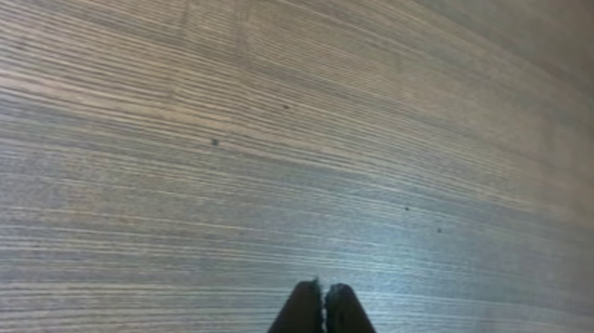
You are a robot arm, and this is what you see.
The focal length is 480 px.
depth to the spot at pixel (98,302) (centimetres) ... 25.0
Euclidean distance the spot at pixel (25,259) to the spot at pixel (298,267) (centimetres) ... 14.9
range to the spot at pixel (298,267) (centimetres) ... 30.9
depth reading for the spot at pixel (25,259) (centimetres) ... 23.6
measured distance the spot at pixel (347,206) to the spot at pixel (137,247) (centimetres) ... 13.9
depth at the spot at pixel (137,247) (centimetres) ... 26.1
